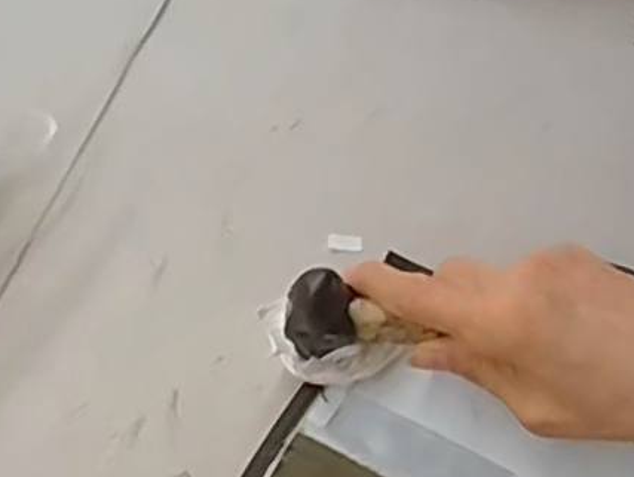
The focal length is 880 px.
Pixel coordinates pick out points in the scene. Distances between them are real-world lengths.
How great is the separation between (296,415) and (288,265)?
0.076 meters

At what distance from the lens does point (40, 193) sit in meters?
0.451

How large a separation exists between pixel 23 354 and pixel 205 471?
101 millimetres

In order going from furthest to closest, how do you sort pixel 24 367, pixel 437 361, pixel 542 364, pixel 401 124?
pixel 401 124 > pixel 24 367 > pixel 437 361 > pixel 542 364

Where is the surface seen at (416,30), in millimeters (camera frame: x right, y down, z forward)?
(58, -122, 504)

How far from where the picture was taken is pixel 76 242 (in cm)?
44.3

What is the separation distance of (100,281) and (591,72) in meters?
0.289

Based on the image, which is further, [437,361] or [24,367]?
[24,367]

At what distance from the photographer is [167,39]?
50.5cm

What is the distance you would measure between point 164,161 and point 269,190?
0.057 metres

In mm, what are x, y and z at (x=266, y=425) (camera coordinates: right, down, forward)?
(-21, 82, 398)

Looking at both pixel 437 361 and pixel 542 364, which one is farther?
pixel 437 361

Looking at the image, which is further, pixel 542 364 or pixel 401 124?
pixel 401 124

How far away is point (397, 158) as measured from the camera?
0.465 metres

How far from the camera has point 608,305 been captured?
12.64 inches

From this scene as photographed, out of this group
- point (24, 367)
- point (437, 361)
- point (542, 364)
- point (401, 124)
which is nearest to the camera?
point (542, 364)

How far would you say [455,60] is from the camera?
49.5 cm

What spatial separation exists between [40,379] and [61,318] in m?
0.029

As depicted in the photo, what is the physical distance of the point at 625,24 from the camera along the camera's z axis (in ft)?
1.677

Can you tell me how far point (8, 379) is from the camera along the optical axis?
0.416 meters

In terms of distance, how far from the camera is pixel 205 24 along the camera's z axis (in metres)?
0.511

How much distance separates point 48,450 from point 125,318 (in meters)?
0.065

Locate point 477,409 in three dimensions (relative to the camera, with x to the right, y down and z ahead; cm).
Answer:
(7.0, 7.4, 38.2)
